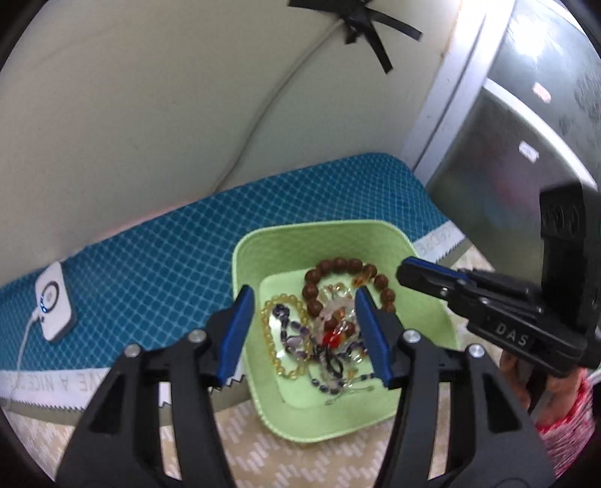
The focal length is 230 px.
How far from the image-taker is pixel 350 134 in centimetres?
32.9

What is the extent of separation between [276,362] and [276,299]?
0.192 ft

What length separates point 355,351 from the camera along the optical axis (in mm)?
184

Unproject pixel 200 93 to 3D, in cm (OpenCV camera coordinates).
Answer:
(-9.4, -13.3, 16.7)

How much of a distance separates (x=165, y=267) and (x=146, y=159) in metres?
0.112

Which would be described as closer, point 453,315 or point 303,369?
point 303,369

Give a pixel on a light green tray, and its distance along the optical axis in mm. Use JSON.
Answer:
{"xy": [247, 252], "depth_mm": 191}

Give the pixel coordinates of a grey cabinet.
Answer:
(526, 131)

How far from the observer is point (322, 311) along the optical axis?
19.3cm

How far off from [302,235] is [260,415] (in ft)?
0.508

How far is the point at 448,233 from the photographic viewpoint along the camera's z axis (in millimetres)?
325

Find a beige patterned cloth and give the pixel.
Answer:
[263,458]

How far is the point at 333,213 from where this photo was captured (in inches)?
11.82

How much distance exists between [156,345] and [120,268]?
0.098 metres

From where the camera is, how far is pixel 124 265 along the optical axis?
7.68 inches

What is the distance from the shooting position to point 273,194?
0.285 meters

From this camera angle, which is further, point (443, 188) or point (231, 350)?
point (443, 188)

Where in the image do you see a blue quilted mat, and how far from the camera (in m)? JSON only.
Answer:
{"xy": [158, 244], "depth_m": 0.217}

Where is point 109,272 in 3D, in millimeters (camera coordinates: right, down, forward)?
(-212, 38, 185)

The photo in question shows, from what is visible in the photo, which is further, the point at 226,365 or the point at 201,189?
the point at 201,189

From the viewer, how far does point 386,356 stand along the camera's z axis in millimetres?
74
